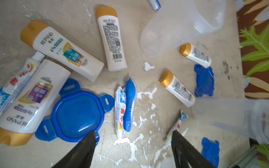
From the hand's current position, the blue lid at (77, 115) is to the left.
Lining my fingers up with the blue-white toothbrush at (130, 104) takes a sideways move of nine millimetres to the left.
